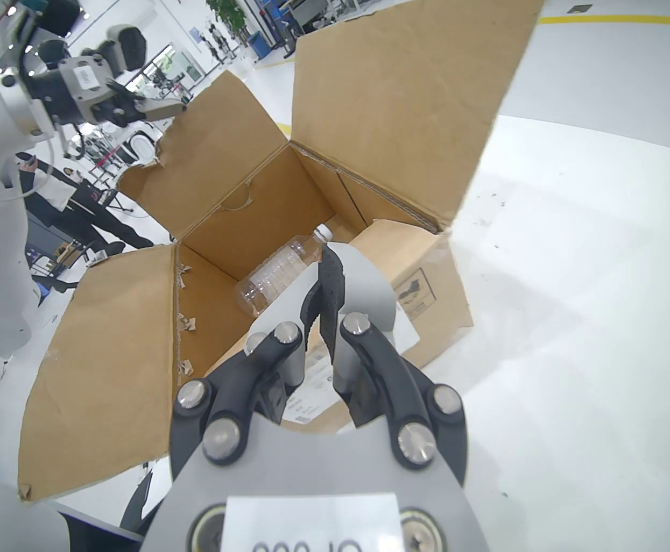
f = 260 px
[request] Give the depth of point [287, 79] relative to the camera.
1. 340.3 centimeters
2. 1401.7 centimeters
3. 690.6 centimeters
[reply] 1
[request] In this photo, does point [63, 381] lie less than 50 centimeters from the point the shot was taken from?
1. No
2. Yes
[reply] 2
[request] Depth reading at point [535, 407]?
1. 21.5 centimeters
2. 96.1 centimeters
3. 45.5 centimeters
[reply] 1
